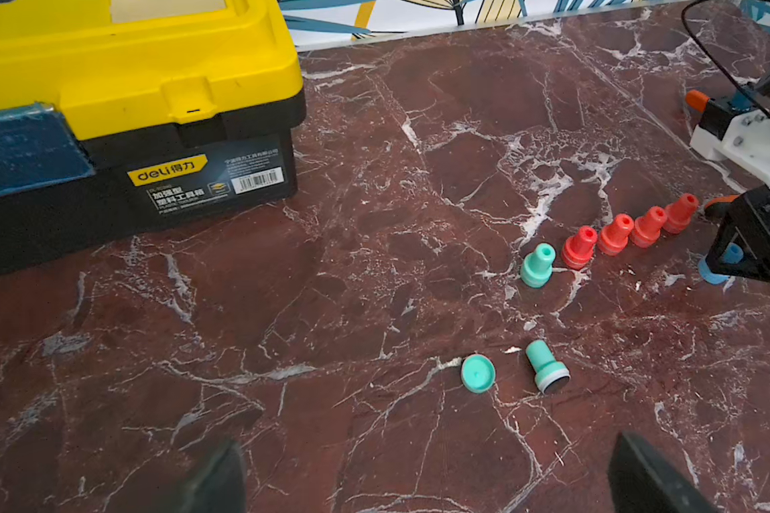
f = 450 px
Question: Vertical offset of the yellow toolbox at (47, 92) w.r.t. gripper axis, gripper frame. [centimeters] Reply in plain English.
Answer: I'd say 2 centimeters up.

Question: Measured only along the gripper's pointing direction, how far away from the fingertips is the yellow toolbox, in centimeters? Reply in plain English.
Answer: Around 20 centimeters to go.

Question: how much left or right till im lined up with the yellow toolbox
[centimeters] Reply in plain English.
Answer: Should be 23 centimeters left.

